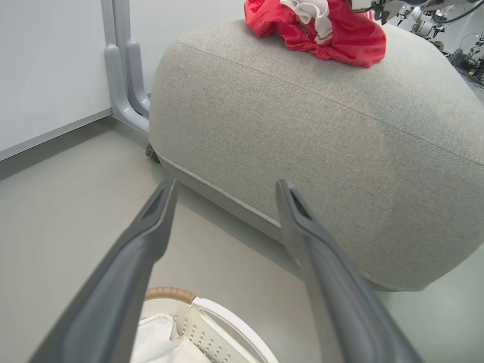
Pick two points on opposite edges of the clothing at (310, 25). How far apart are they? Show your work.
Physical span: about 20.8 cm
Opposite edges: (245, 13), (385, 39)
Span in pixels = sqrt((385 - 245)^2 + (39 - 13)^2) = 142 px
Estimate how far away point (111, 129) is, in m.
0.710
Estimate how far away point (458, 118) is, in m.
0.290
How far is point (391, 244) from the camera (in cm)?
32.3
